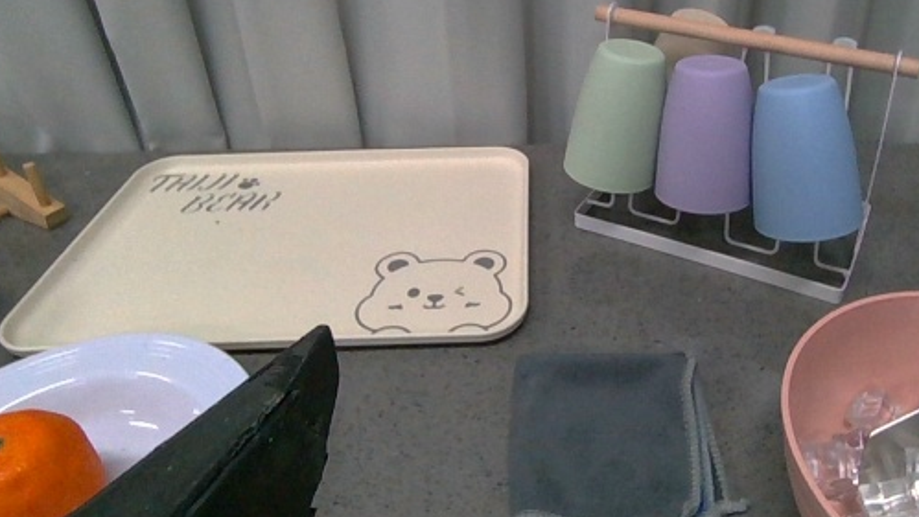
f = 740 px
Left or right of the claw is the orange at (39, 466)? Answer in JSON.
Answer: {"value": "left"}
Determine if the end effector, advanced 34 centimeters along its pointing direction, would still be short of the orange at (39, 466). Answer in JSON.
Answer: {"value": false}
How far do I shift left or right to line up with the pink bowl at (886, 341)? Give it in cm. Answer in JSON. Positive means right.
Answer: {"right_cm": 18}
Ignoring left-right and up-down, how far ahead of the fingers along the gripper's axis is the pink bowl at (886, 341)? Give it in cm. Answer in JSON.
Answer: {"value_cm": 24}
